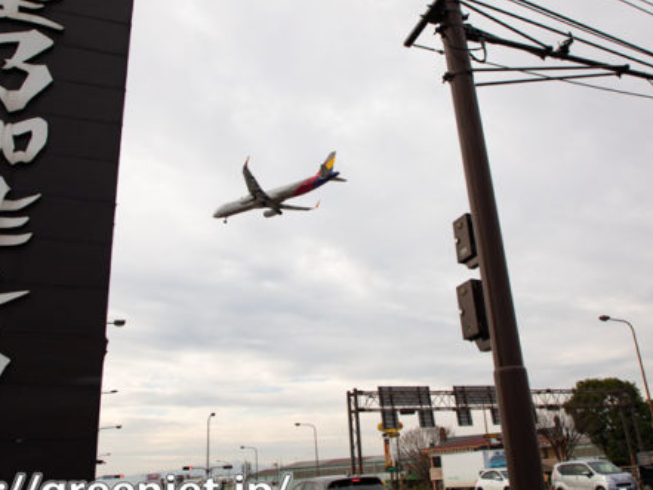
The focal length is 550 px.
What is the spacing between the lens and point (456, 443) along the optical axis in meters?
80.6

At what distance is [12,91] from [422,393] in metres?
39.6

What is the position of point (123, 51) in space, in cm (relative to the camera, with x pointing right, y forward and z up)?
(-446, 1192, 428)

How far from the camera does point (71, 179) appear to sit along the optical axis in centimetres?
1057

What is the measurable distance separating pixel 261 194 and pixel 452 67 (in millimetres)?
31138

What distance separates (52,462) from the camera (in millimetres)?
8809

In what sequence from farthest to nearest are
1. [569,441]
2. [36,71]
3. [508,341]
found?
[569,441]
[36,71]
[508,341]

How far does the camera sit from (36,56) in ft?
36.4

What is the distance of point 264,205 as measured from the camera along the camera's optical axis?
121ft

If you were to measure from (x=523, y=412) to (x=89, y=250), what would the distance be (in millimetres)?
8483

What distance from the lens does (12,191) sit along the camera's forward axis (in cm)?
1007

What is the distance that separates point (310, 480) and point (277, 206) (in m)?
27.1

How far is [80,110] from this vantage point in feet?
36.5

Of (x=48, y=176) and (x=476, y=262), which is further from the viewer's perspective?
(x=48, y=176)

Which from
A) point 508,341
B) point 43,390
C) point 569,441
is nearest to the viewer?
point 508,341

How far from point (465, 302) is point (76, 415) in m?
7.20

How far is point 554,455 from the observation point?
6182 centimetres

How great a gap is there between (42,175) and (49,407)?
4.31m

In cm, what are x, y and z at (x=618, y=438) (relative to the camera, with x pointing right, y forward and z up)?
(2832, 5351, -1878)

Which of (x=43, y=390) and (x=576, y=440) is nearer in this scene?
(x=43, y=390)

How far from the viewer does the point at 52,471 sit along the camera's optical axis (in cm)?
877

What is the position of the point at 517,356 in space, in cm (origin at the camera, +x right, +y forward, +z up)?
(157, 452, -91)
